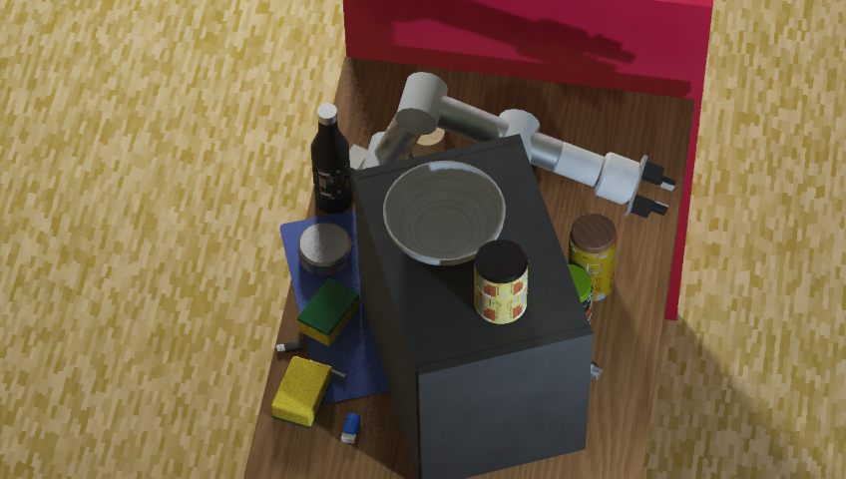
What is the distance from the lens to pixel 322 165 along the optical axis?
13.400ft

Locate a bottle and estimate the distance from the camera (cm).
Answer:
[330,164], 407.9 cm

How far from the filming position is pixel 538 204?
12.468 feet

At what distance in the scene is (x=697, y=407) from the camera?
190.58 inches

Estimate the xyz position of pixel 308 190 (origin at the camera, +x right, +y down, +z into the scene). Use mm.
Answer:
(-224, -97, 5139)

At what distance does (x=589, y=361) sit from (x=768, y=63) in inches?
67.87

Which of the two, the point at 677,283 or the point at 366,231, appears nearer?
the point at 366,231

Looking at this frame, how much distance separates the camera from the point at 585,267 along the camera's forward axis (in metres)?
4.01

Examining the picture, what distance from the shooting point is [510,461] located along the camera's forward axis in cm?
390.1

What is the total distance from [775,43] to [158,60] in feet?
4.12

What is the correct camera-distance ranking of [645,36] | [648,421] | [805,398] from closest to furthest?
[648,421] → [645,36] → [805,398]

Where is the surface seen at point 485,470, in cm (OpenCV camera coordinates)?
(9.3, 34.4, 390.2)

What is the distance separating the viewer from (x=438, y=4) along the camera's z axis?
4309mm

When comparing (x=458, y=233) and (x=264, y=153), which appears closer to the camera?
(x=458, y=233)

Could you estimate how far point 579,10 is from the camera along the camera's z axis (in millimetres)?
4261

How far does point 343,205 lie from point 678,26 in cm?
61.8

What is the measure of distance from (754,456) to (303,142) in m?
1.11

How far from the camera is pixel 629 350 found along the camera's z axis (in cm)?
403.2
